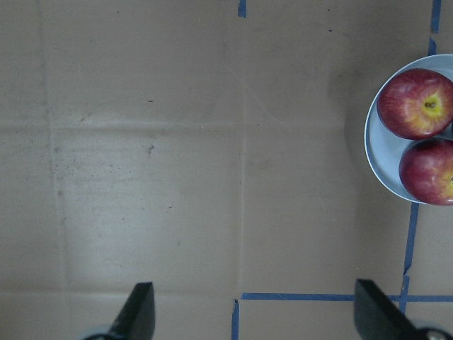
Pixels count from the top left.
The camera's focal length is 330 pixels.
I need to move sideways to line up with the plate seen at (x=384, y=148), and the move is 180 mm to the right.
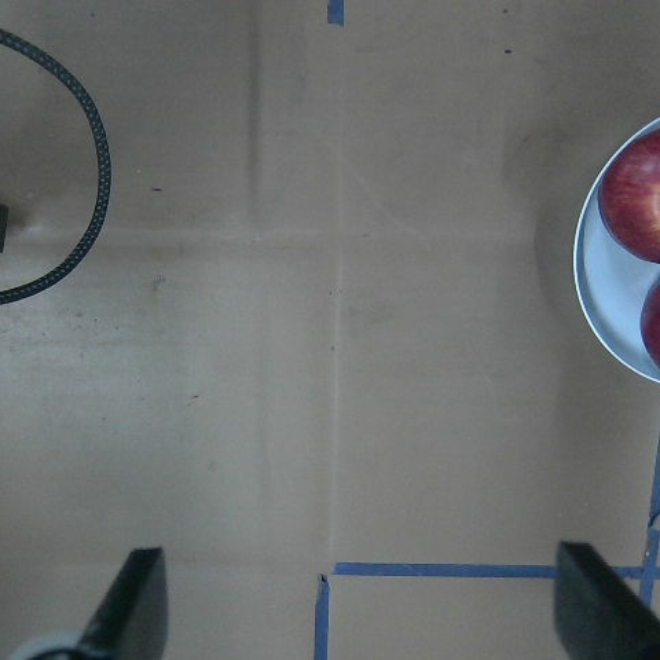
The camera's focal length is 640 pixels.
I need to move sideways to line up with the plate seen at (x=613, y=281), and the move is 180 mm to the right.
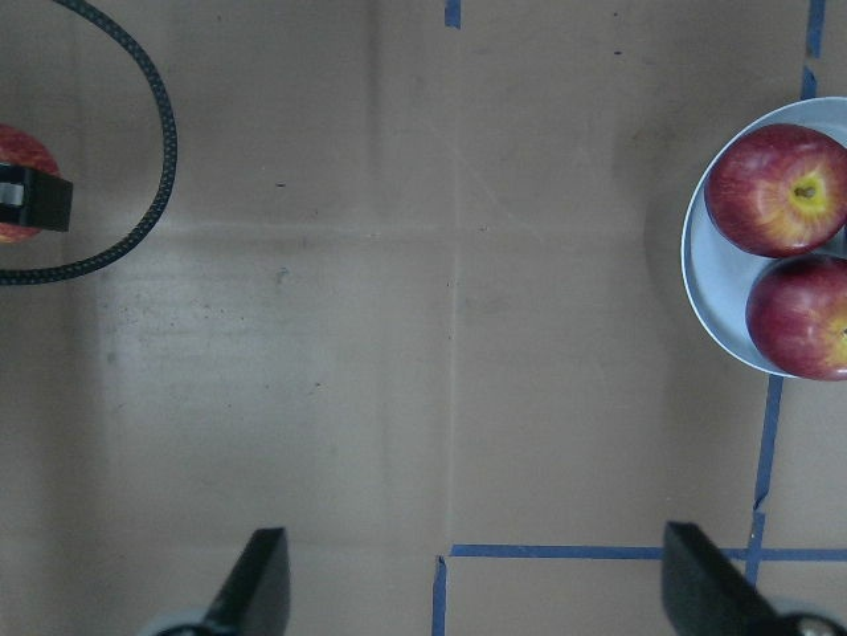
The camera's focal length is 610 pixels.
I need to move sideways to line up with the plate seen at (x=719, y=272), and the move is 180 mm to the right.
